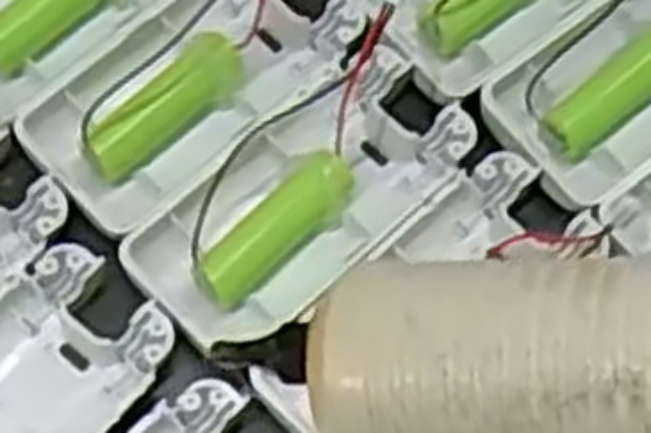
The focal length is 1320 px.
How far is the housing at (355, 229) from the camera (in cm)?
34.4
